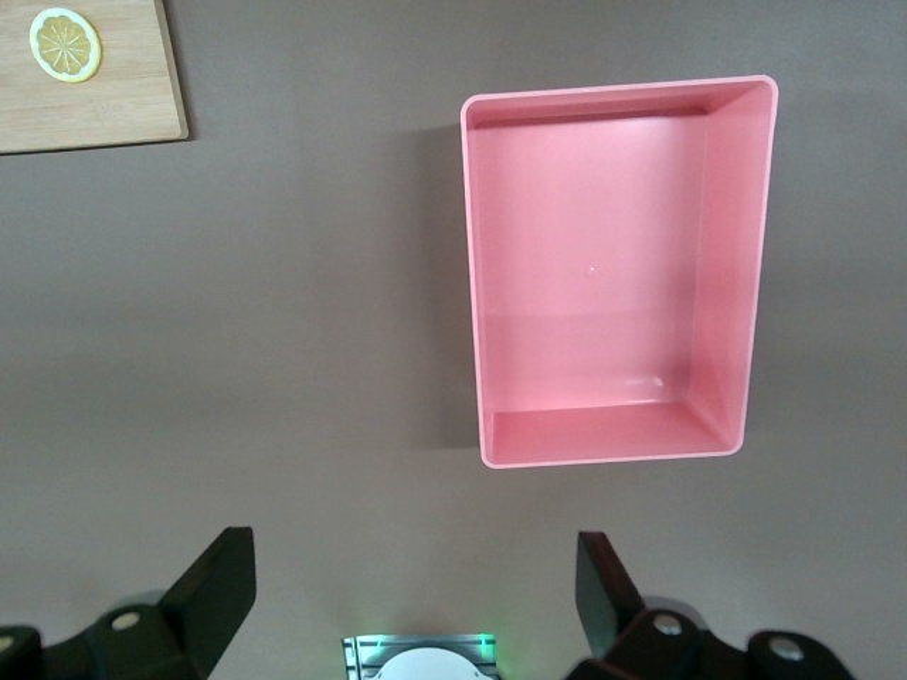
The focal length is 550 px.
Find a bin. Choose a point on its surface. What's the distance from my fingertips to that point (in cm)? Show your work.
Where the fingertips would meet: pixel (420, 541), depth ≈ 16.4 cm
Bin: pixel (621, 269), depth ≈ 55.3 cm
Ahead = object depth - fingertip depth = 55.3 - 16.4 = 38.9 cm
Right of the fingertips ≈ 17.7 cm
Down from the fingertips ≈ -13.3 cm
Total distance = √(ahead² + right² + down²) = √(38.9² + 17.7² + (-13.3)²) = 44.8 cm
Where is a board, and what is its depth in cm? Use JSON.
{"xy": [85, 85], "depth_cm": 49.3}
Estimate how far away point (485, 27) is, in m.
0.49
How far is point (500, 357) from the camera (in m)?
0.58
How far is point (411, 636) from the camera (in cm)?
70.1
